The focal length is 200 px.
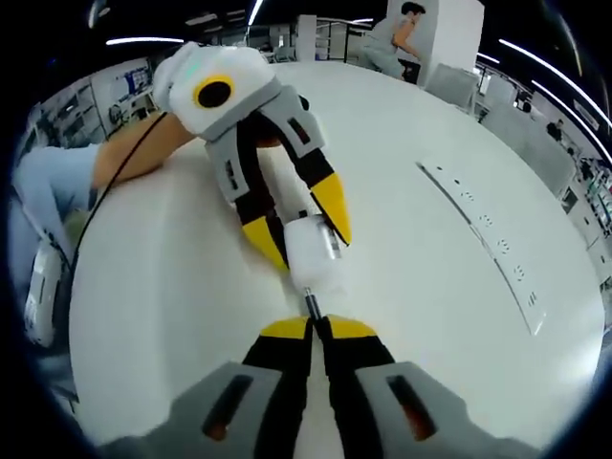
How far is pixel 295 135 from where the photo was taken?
13.3 centimetres

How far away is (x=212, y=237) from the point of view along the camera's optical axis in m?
0.18

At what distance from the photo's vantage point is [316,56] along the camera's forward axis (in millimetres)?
4440

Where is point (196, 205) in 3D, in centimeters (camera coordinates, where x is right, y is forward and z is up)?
(-14.0, 20.2, 2.8)

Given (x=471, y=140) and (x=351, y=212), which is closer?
(x=351, y=212)

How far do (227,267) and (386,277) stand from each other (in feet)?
0.44

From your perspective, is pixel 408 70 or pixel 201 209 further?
pixel 408 70

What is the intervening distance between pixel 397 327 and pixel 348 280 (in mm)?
55

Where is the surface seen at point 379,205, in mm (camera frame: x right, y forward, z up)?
(66, 207, 26)

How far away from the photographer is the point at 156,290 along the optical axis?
0.14 meters

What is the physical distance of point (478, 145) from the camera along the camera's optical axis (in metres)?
0.36

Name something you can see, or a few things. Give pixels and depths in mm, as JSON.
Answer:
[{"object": "long recessed socket strip", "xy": [488, 239], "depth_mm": 179}, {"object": "adapter", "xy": [314, 260], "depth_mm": 128}, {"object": "table", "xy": [430, 344], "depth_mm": 120}, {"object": "small dark Type-C plug", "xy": [311, 304], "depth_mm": 128}]

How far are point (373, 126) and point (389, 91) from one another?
428 millimetres

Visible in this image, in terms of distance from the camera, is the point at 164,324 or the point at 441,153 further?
the point at 441,153

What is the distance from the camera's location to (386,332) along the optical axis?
0.13m

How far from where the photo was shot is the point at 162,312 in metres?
0.13

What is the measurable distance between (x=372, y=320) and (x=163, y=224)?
0.24 m

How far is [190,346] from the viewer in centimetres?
11.3
